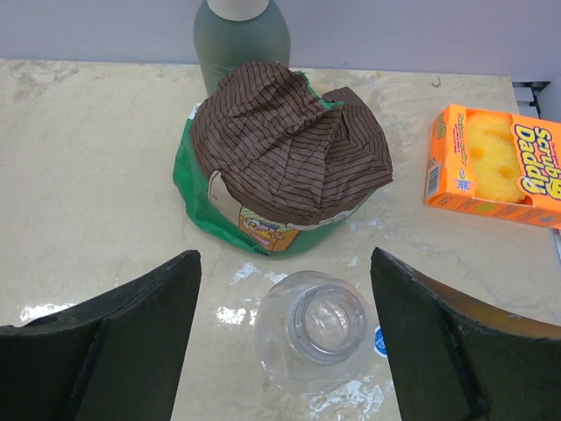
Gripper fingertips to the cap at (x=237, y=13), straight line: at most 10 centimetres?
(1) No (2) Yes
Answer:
1
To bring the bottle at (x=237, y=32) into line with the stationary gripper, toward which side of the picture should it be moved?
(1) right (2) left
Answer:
1
